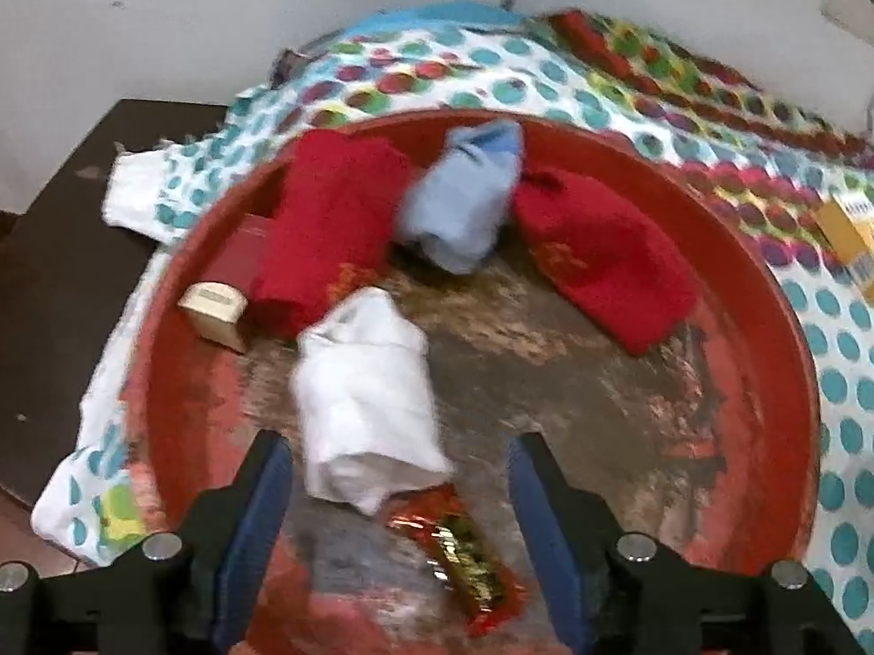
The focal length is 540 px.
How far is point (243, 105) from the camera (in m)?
0.492
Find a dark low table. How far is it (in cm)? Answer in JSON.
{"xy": [31, 307], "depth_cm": 43.2}
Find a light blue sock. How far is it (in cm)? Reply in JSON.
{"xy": [464, 207], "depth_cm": 24.9}
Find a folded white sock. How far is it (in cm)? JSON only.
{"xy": [365, 404], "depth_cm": 18.4}
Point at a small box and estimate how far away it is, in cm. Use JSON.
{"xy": [220, 307], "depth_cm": 23.0}
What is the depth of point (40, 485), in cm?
34.0
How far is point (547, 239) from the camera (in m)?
0.253
